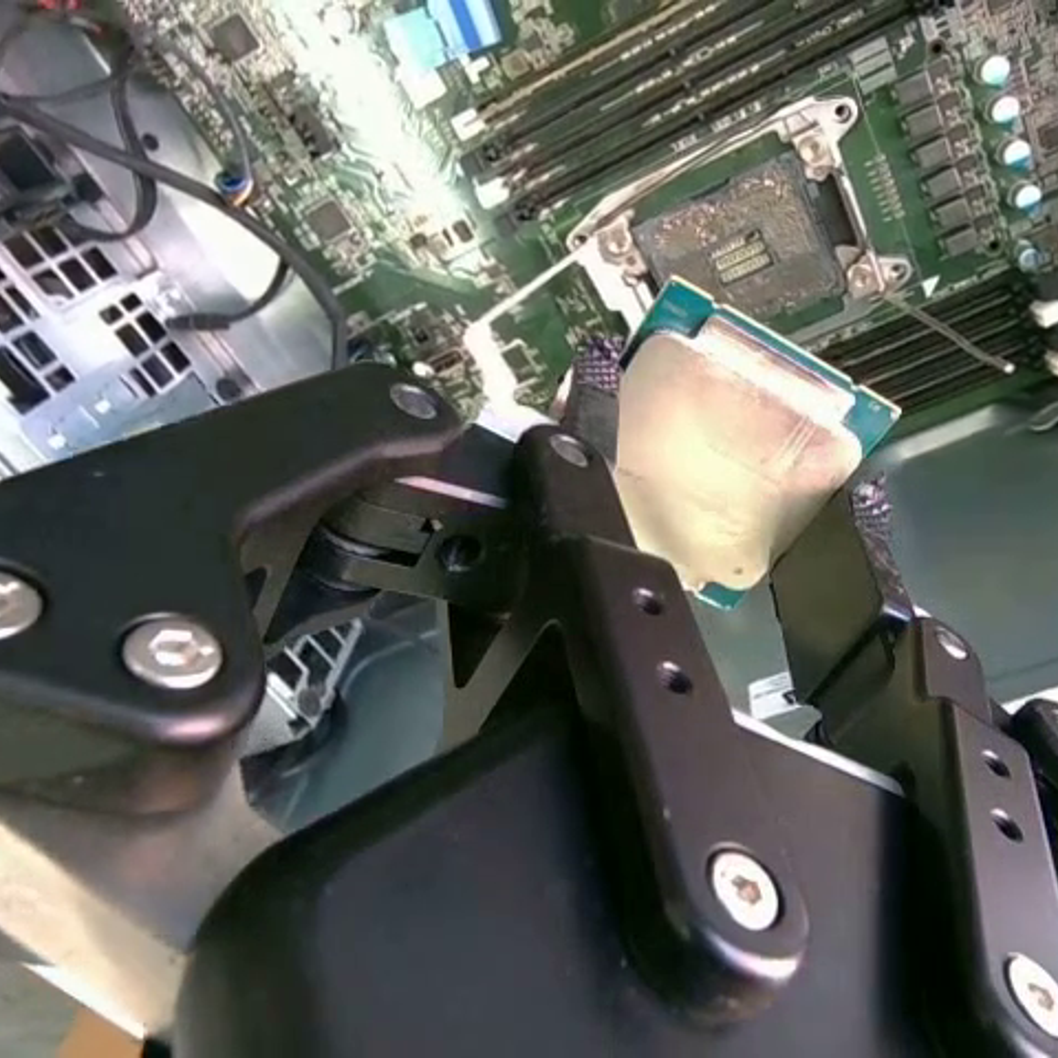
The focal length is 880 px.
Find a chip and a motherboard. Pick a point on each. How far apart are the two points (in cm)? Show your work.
Chip: at (750, 241), depth ≈ 29.4 cm
Motherboard: at (975, 197), depth ≈ 28.4 cm
Offset in the image plane ≈ 7.3 cm
Depth offset = 29.4 - 28.4 = 1.0 cm
Straight-line distance = √(offset in the image plane² + depth offset²) = √(7.3² + 1.0²) = 7.4 cm
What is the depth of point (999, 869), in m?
0.078
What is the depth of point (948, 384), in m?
0.320
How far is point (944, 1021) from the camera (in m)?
0.067
